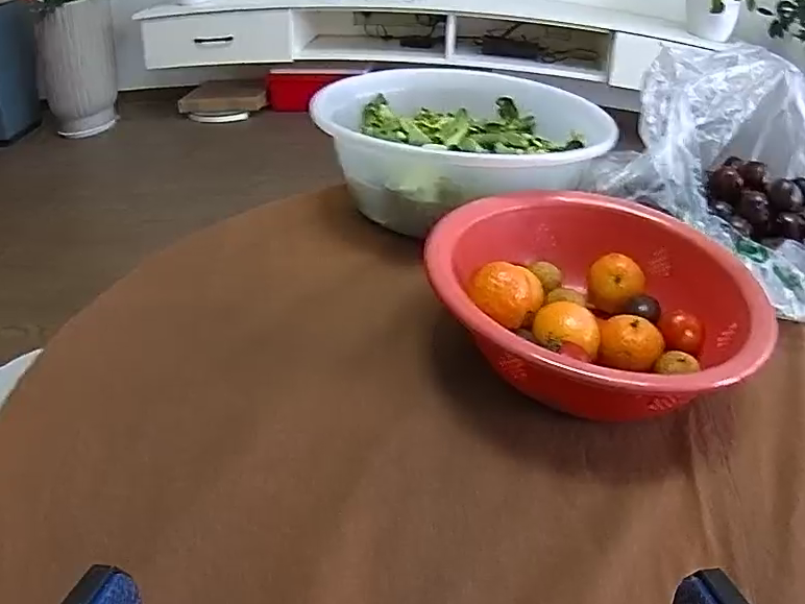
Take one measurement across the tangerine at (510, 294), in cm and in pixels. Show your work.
Real span ≈ 3.9 cm
Opposite edges: (478, 269), (534, 313)
Span in the image = √((534 - 478)² + (313 - 269)²) = 71 px
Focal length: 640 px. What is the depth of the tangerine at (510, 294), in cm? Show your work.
Distance = focal length × real span / span in the image = 640 × 3.9 / 71 = 35.2 cm
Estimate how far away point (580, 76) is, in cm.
178.4
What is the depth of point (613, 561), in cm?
26.3
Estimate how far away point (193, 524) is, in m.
0.271
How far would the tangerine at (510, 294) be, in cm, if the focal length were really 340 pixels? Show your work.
Distance = focal length × real span / span in the image = 340 × 3.9 / 71 = 18.7 cm
